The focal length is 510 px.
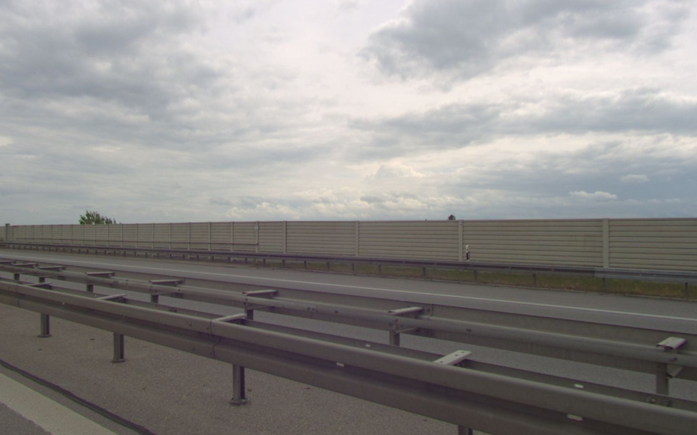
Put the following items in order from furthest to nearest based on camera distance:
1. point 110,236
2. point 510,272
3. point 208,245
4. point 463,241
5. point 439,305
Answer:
point 110,236, point 208,245, point 463,241, point 510,272, point 439,305

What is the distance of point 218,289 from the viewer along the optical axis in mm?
13703

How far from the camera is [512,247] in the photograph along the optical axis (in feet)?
63.2

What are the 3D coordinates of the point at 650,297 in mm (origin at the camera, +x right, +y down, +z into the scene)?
(8348, 2174, 15070)

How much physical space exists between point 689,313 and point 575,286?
538 cm

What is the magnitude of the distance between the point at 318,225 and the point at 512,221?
900cm

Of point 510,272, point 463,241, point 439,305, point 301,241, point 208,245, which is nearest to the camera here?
point 439,305

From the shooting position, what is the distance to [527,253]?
18925mm

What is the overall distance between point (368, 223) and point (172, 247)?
47.0 ft

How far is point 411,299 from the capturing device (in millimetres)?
12302

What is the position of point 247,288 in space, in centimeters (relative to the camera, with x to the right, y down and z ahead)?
(-288, 198, 1439)

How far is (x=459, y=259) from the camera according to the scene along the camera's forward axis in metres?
20.5

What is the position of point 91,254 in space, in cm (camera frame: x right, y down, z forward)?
(-1954, 272, 3736)

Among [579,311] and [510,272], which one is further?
[510,272]

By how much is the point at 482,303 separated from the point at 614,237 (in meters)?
7.69

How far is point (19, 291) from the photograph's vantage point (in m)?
11.2

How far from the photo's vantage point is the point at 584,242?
17.9 m

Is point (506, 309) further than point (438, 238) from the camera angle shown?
No

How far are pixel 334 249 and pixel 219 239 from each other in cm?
796

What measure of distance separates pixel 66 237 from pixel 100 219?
698 cm

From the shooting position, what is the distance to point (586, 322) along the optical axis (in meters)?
9.61

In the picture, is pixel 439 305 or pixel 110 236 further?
pixel 110 236

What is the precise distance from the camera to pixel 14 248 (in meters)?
43.7
